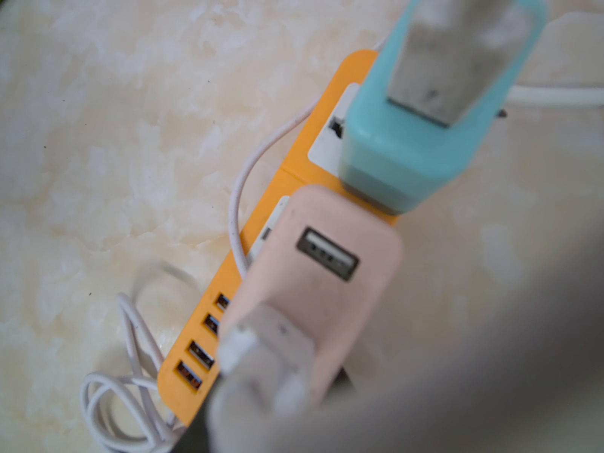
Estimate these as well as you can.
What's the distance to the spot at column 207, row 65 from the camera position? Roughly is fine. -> It's 15 centimetres away.
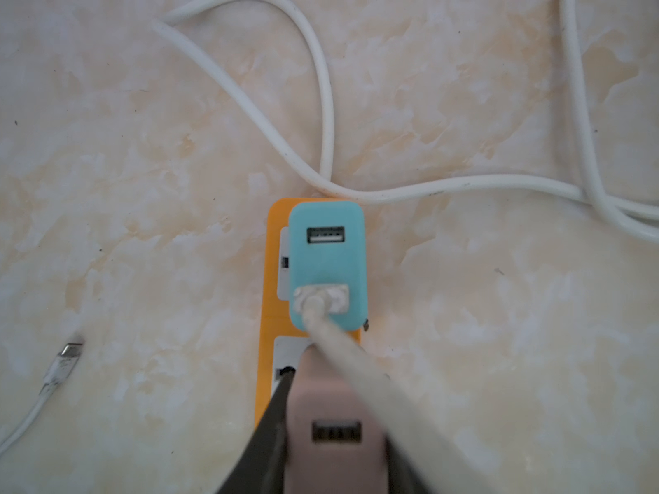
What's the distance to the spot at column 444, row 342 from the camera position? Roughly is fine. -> It's 15 centimetres away.
